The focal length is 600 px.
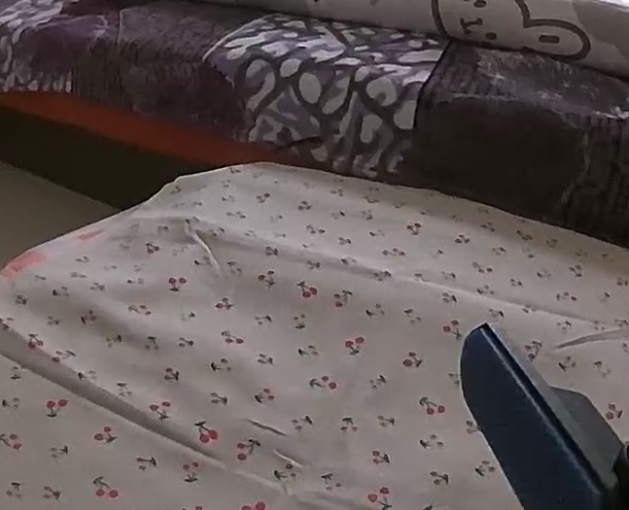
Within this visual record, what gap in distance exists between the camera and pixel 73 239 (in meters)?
0.579

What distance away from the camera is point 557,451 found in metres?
0.088

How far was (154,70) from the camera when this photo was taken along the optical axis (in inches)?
30.71

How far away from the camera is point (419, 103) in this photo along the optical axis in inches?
24.67

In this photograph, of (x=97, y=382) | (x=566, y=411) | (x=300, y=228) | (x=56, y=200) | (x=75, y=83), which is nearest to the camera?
(x=566, y=411)

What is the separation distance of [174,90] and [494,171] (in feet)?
1.431

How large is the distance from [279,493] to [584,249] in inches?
14.35

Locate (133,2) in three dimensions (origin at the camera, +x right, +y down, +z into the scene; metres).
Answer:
(-0.302, -0.428, 0.924)

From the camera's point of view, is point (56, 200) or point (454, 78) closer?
point (454, 78)

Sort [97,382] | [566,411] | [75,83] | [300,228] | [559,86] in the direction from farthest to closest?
[75,83], [559,86], [300,228], [97,382], [566,411]

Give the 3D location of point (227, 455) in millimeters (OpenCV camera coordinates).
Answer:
(-51, 127, 361)

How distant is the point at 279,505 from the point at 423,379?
135 mm

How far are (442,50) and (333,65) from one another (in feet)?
0.459

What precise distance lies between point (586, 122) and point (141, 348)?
470mm

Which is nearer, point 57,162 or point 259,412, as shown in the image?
point 259,412

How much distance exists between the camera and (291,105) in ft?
2.295

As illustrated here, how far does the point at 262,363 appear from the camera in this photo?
423mm

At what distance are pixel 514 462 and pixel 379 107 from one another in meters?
0.582

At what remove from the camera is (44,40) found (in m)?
0.896

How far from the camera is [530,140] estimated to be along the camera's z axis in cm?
57.8

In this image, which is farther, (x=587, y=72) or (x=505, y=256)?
(x=587, y=72)

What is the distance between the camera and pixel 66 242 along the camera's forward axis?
563mm

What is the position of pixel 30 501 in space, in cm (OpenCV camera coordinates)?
(-16.5, 15.8, 31.7)
